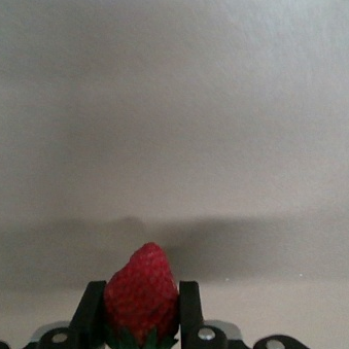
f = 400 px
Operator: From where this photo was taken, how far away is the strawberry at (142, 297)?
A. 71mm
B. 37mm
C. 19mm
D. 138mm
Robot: D.
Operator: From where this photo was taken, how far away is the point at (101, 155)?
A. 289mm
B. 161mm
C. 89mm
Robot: B.
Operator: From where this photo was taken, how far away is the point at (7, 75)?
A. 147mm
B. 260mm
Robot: A.
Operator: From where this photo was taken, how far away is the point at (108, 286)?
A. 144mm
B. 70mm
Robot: A.
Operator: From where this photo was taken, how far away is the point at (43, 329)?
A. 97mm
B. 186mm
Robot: B.
